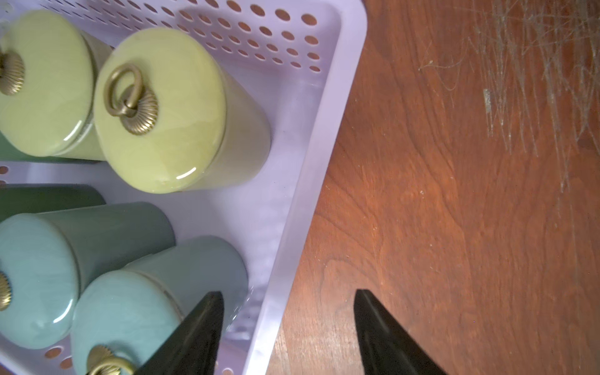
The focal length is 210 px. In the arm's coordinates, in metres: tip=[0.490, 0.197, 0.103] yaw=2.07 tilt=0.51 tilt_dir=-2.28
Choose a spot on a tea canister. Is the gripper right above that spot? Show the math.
Tea canister: at (134, 305)
Spot straight below the gripper: (312, 250)
Error right in the image ≈ -0.084 m
Error up in the image ≈ -0.009 m
Image right, in the arm's axes = (cos(yaw), sin(yaw)) = (cos(2.07), sin(2.07)) = (-0.479, 0.878)
Image up, in the arm's axes = (-sin(yaw), cos(yaw)) = (-0.878, -0.479)
Move = error right · image right + error up · image up = -0.084 · (-0.479, 0.878) + (-0.009) · (-0.878, -0.479) = (0.048, -0.069) m
Target = tip + move = (0.490, 0.197) + (0.048, -0.069) = (0.538, 0.128) m
Length of the move = √(0.048² + (-0.069)²) = 0.084 m
Lined up (within 0.02 m)? 0.084 ≥ 0.02, so no
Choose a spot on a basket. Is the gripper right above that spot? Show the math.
Basket: at (288, 46)
Spot straight below the gripper: (312, 250)
Error right in the image ≈ -0.011 m
Error up in the image ≈ 0.134 m
Image right, in the arm's axes = (cos(yaw), sin(yaw)) = (cos(2.07), sin(2.07)) = (-0.479, 0.878)
Image up, in the arm's axes = (-sin(yaw), cos(yaw)) = (-0.878, -0.479)
Move = error right · image right + error up · image up = -0.011 · (-0.479, 0.878) + 0.134 · (-0.878, -0.479) = (-0.112, -0.074) m
Target = tip + move = (0.490, 0.197) + (-0.112, -0.074) = (0.378, 0.123) m
Length of the move = √((-0.112)² + (-0.074)²) = 0.134 m
Lined up (within 0.02 m)? 0.134 ≥ 0.02, so no
